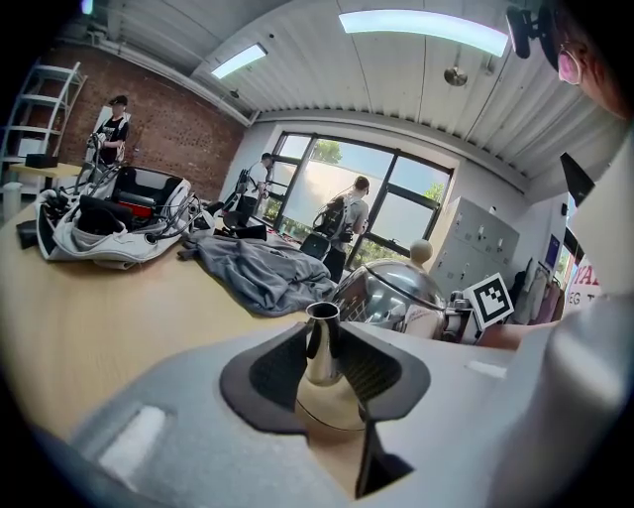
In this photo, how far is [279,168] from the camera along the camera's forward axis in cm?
301.2

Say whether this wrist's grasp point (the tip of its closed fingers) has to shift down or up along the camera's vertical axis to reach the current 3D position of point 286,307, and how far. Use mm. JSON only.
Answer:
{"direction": "down", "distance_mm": 66}

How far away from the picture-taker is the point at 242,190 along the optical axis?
93.77 inches

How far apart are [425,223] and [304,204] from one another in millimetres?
2087

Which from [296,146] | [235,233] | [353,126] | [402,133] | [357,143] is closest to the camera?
[235,233]

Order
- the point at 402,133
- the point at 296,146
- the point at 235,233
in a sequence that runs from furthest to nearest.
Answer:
1. the point at 296,146
2. the point at 402,133
3. the point at 235,233

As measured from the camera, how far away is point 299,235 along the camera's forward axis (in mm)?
2821

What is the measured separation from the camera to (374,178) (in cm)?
224.6

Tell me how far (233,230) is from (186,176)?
141.39 inches

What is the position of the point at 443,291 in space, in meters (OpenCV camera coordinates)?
(1.311, 0.423, 1.279)

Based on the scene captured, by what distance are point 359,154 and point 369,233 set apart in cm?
144.1

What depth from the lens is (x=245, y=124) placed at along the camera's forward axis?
2800 mm

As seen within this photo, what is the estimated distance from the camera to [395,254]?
7.089 ft

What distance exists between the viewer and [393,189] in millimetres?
2119

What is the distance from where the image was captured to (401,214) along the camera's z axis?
2.10 metres

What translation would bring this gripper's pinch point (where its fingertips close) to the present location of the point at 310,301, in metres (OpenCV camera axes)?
(-0.027, 0.067, 0.239)

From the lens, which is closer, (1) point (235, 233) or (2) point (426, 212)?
(1) point (235, 233)

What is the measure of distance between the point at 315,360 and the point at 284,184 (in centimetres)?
330.7

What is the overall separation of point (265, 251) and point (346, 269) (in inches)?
85.60

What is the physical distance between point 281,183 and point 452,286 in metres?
3.34

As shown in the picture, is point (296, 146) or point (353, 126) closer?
point (353, 126)

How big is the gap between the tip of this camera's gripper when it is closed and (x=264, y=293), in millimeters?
211

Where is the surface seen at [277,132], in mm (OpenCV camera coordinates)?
(-920, -2687, 2807)

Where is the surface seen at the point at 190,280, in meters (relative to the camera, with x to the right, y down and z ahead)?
(-0.264, 0.061, 0.251)

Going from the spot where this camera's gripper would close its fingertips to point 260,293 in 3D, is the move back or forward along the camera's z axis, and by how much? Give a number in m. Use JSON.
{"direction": "forward", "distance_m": 0.168}

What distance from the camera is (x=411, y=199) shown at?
6.599ft

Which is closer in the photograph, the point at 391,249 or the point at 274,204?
the point at 391,249
